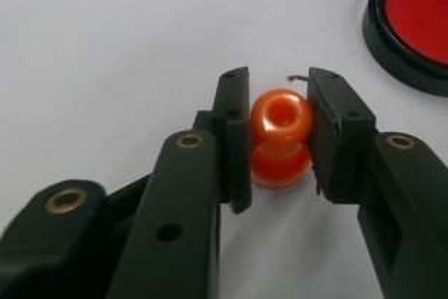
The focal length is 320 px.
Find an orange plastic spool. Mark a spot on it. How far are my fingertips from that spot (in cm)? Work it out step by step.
Where the fingertips would meet: at (270, 111), depth ≈ 10.8 cm
Orange plastic spool: at (280, 113), depth ≈ 10.2 cm
Forward = object depth − fingertip depth = 10.2 − 10.8 = -0.6 cm
Right of the fingertips ≈ 0.3 cm
Down from the fingertips ≈ 0.1 cm
Straight-line distance = √(forward² + right² + down²) = √((-0.6)² + 0.3² + 0.1²) = 0.7 cm
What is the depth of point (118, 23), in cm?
14.9
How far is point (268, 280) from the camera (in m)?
0.103
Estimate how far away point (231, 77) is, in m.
0.104
